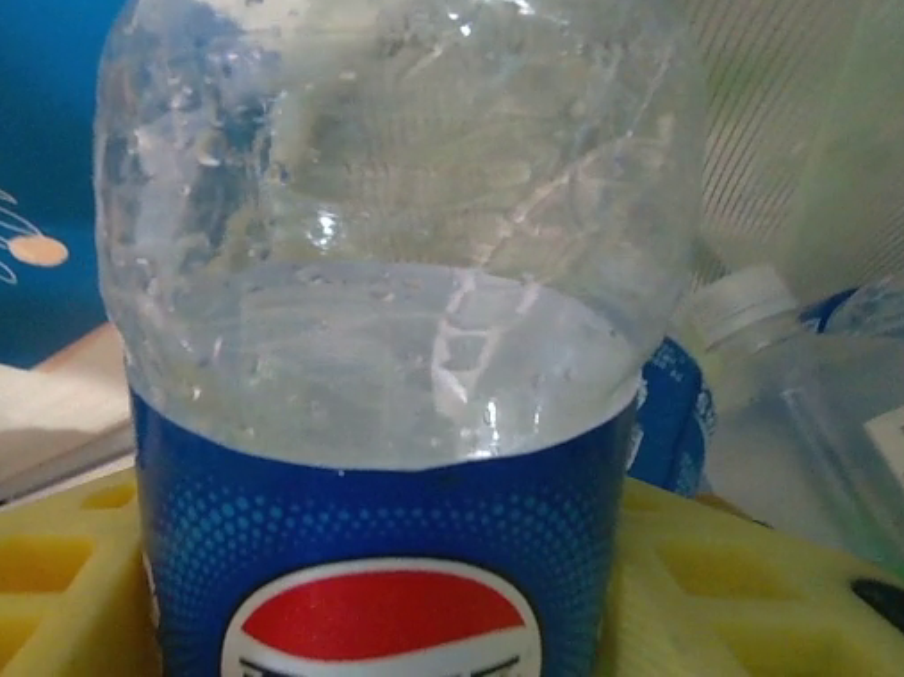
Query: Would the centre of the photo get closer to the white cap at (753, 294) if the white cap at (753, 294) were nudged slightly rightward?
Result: no
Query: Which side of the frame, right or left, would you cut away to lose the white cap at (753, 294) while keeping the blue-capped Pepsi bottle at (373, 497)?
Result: right
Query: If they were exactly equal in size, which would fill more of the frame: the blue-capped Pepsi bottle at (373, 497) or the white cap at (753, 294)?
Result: the blue-capped Pepsi bottle
